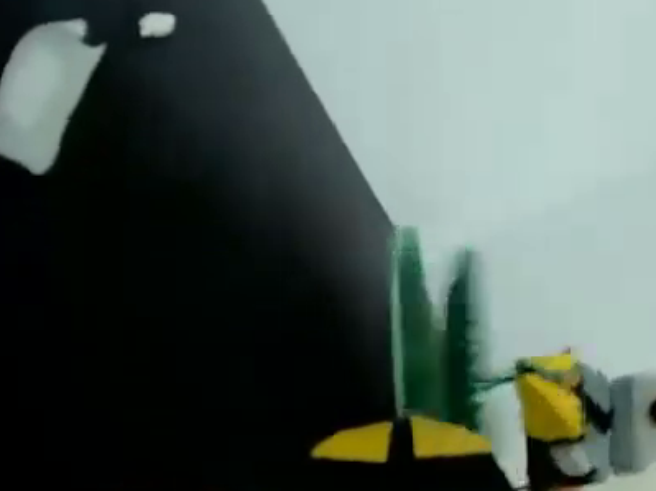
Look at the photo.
**Question:** Does the gap between the lens and pixel column 336, row 153 exceed 940 mm?
**Answer:** no

**Question:** Estimate the distance from the camera to pixel column 625, row 199. I need it in millimetres. Leave out the unit.
**Answer:** 620

**Question:** What distance is pixel column 438, row 158 from the camera at in millimetres? Leave out the unit.
**Answer:** 621

**Question:** Which of pixel column 309, row 79 and pixel column 522, row 145 is at the front, depth-wise?
**Answer:** pixel column 309, row 79

**Question:** Work out how far pixel column 311, row 89 is from the camera's viewpoint. I need it in millimetres. Leave out the unit.
**Answer:** 475

